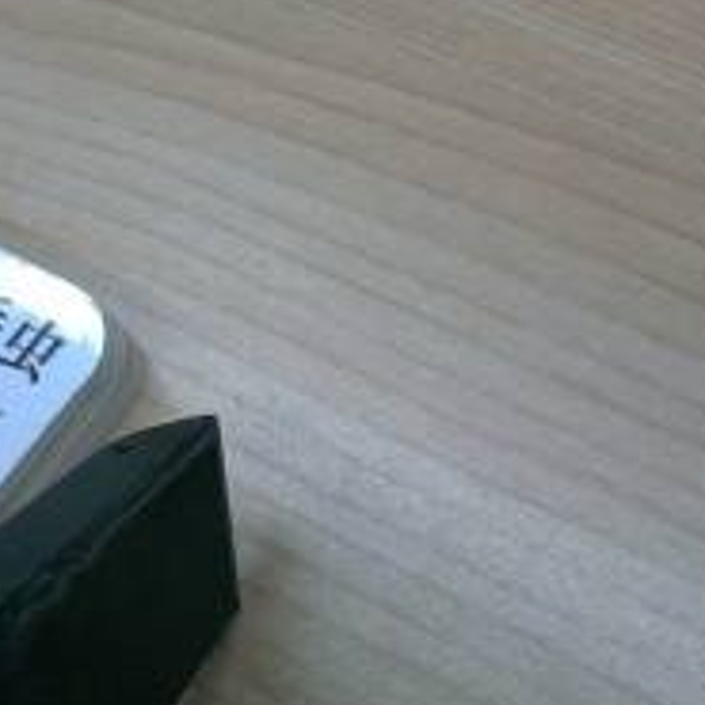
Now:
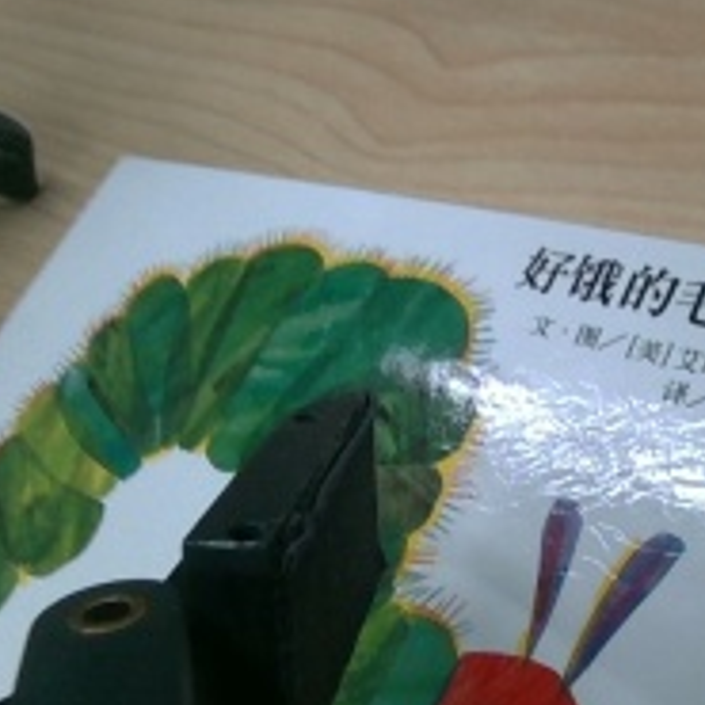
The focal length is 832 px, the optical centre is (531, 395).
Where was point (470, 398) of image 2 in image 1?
out of view
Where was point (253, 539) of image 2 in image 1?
on the gripper
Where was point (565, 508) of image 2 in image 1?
out of view
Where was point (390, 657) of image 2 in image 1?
out of view
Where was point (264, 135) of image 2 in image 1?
out of view
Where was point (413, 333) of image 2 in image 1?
out of view
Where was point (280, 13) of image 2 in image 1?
out of view
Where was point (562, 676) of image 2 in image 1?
out of view
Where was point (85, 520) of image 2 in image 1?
out of view
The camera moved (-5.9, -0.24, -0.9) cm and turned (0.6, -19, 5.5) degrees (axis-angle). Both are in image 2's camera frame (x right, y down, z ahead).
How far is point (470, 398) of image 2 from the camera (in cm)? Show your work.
Match in image 1: out of view, so can't triangulate
Depth by eye ≈ 12.2 cm
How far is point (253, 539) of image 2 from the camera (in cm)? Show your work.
Match in image 1: it moves with the camera, so can't triangulate
Depth by eye ≈ 6.9 cm
